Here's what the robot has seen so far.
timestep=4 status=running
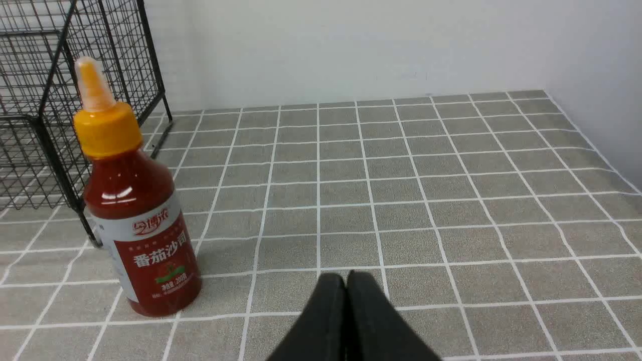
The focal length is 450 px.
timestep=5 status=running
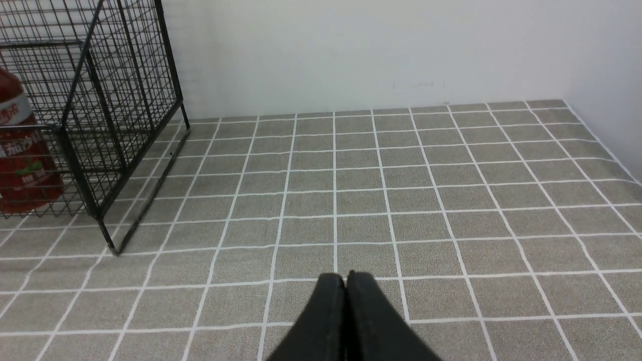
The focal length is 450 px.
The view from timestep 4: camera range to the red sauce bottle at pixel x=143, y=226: 0.275 m
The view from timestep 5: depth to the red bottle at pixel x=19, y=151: 0.365 m
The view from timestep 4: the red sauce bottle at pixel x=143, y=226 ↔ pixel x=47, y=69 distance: 0.387 m
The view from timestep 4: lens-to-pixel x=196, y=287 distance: 0.331 m
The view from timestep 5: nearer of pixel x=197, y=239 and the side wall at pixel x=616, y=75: Pixel x=197, y=239
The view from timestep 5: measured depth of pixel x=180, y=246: 0.392 m
